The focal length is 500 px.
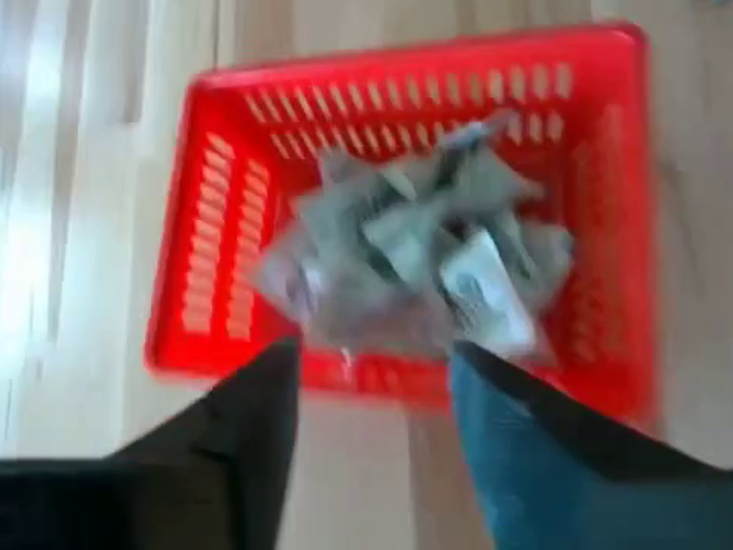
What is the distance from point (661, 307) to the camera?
0.179 metres

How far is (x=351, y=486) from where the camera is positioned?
0.628ft

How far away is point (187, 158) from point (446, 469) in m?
0.149

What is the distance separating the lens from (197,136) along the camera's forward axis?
18.1 centimetres

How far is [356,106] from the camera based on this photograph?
0.184m

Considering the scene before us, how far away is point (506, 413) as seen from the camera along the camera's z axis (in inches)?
3.29

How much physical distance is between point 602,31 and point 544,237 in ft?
0.222

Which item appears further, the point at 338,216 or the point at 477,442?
the point at 338,216

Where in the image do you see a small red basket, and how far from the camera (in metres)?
(213, 229), 0.186 metres

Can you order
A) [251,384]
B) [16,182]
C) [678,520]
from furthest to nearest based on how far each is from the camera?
[16,182] > [251,384] > [678,520]

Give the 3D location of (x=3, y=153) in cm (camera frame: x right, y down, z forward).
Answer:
(-22.1, -7.4, 28.6)

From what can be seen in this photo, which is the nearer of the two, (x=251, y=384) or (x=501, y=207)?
(x=251, y=384)

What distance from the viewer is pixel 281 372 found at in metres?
0.088

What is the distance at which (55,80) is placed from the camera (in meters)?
0.288

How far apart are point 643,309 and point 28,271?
0.947 ft

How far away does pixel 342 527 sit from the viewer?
0.189 meters

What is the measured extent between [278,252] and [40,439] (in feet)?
0.517

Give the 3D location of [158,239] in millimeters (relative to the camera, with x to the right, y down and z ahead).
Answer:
(-105, -18, 242)
